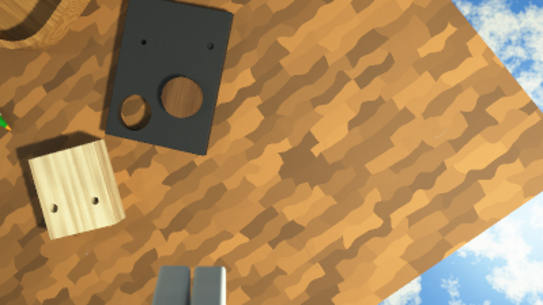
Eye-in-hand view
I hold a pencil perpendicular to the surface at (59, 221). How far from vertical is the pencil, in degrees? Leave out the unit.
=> 0
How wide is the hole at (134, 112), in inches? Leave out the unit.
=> 1.1
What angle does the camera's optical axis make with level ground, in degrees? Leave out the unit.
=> 82
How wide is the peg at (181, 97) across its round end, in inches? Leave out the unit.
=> 1.2
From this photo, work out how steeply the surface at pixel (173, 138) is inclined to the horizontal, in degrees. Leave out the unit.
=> 0
